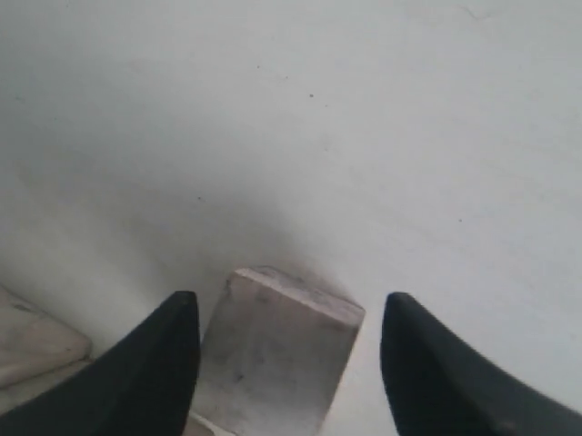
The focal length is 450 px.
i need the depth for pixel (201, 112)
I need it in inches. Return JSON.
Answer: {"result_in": 7.1}
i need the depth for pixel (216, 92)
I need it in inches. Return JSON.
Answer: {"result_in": 7.1}
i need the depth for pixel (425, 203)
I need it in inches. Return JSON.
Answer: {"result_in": 6.2}
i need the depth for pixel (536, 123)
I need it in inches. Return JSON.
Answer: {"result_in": 6.1}
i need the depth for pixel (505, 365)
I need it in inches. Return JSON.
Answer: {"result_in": 5.9}
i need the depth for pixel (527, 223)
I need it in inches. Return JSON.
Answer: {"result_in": 5.9}
